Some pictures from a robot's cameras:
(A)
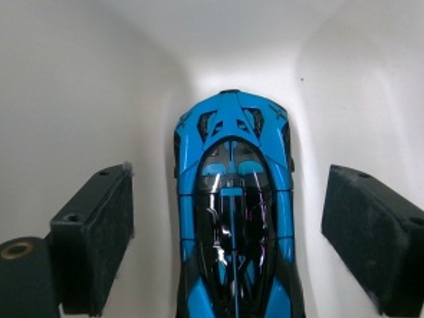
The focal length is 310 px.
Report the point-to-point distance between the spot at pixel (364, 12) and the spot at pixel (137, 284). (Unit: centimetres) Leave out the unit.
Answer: 22.7
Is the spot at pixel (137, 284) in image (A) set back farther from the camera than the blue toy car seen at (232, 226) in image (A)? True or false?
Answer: true
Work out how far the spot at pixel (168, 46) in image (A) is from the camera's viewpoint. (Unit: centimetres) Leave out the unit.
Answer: 22.0
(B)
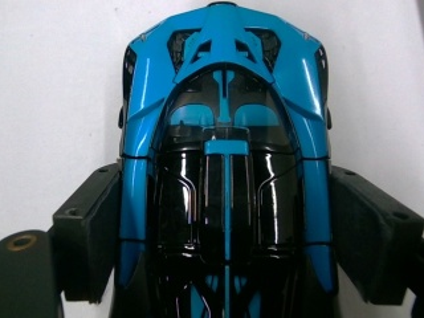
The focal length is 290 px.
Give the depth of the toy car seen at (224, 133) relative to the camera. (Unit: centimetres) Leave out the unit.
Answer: 7.4
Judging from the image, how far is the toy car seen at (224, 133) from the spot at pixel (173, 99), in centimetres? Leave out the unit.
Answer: 1.8
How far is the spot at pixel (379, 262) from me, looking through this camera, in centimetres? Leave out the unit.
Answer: 6.3
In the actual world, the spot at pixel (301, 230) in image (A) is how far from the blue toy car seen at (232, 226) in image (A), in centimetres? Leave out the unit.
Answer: 5.0
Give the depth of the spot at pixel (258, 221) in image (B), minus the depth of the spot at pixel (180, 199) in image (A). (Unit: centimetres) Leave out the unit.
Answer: -10.8
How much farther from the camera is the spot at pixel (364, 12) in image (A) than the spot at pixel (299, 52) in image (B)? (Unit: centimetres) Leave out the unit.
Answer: 11.8
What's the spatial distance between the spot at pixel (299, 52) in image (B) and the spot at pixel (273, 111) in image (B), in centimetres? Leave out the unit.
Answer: 2.1
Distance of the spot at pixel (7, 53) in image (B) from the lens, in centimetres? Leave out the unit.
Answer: 11.7
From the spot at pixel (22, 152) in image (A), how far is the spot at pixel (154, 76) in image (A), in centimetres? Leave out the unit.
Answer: 11.5
